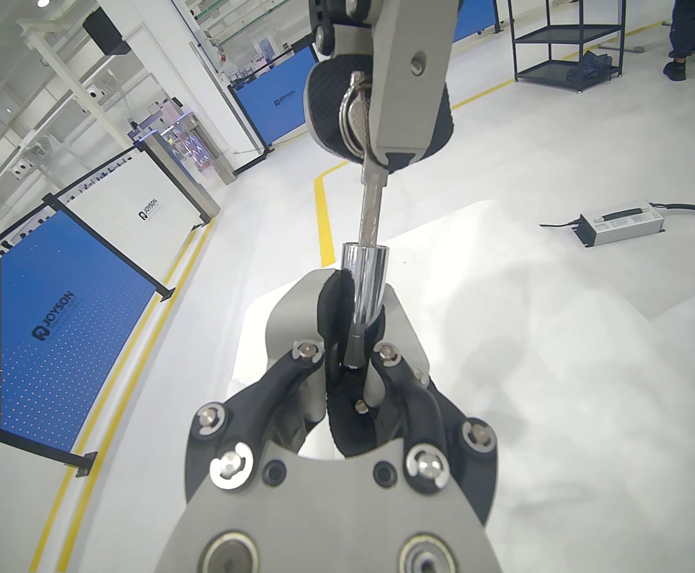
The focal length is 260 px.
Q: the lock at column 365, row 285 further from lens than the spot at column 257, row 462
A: Yep
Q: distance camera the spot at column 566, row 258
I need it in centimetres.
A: Around 35.7 centimetres.
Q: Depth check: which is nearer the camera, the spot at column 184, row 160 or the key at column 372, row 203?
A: That's the key at column 372, row 203.
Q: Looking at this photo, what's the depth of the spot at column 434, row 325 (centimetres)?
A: 38.6 centimetres or so.
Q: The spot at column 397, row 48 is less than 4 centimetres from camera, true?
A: Nope
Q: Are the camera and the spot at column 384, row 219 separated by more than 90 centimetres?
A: Yep
